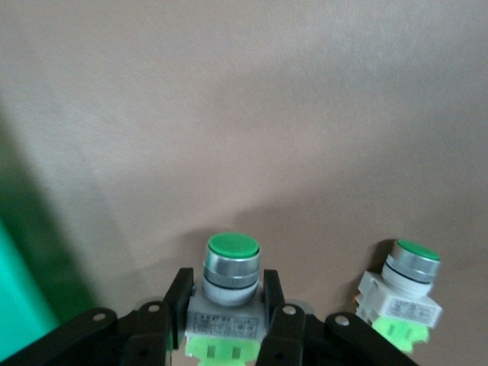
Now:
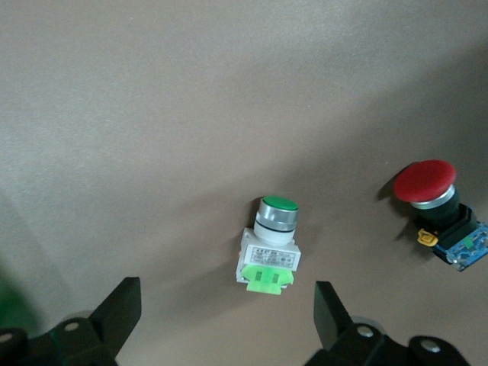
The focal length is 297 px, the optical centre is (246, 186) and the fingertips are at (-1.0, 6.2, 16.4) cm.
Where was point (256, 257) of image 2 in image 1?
[394, 309]
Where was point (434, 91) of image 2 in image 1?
out of view
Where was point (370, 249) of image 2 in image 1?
out of view
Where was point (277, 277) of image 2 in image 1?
[410, 333]
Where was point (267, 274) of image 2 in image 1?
[400, 328]
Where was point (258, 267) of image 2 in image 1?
[393, 320]
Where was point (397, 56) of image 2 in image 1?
out of view
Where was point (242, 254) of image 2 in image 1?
[366, 301]
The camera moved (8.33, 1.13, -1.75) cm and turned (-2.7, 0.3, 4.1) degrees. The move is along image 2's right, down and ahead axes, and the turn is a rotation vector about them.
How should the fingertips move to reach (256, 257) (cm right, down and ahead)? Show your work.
In image 1: (394, 309)
Lens distortion: small
Without the rotation = (394, 309) rotated by (2.7, -0.3, -4.1) degrees = (397, 282)
Parallax in x = 397 - 256 = 141 px
Pixels from centre = 397 - 246 = 151 px
Depth = (focal length · move right - pixels from centre · move ahead) / parallax = (297 · 8.33 - 151 · (-1.75)) / 141 = (2474.01 - (-264.25)) / 141 = 2738.26 / 141 = 19.4 cm
Right of the camera = (x - centre x) · depth / focal length = (256 - 246) · 19.4 / 297 = 0.7 cm
Down from the camera = (y - centre y) · depth / focal length = (257 - 186) · 19.4 / 297 = 4.6 cm
From the fingertips = (right, down, depth) - fingertips = (0.7, 4.6, 19.4) - (-1.0, 6.2, 16.4) = (1.7, -1.6, 3.0) cm
Between the fingers? no
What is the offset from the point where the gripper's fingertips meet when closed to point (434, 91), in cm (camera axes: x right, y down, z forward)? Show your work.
In image 1: out of view, so can't triangulate
Estimated depth ≈ 20.3 cm
Right of the camera ≈ 13.0 cm
Down from the camera ≈ -6.6 cm
From the fingertips = (right, down, depth) - fingertips = (13.0, -6.6, 20.3) - (-1.0, 6.2, 16.4) = (14.0, -12.8, 3.9) cm
Between the fingers? no
